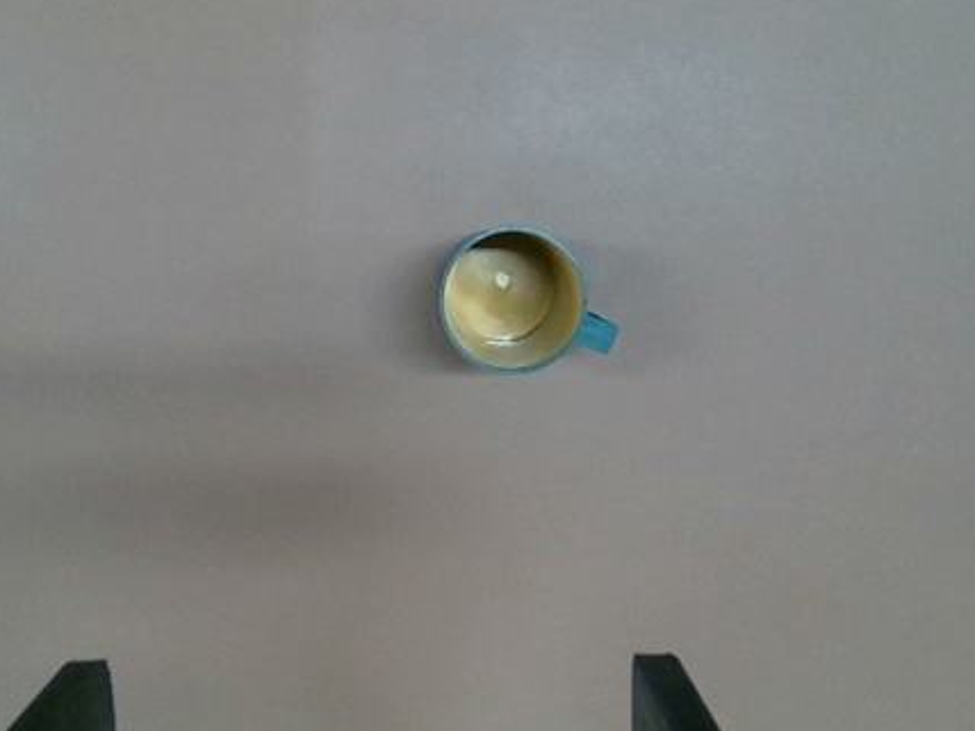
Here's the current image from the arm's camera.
Q1. Could you tell me the width of the cup?
A1. approximately 9.5 cm

Q2. Give me the range from the camera to the cup.
A2. approximately 57.7 cm

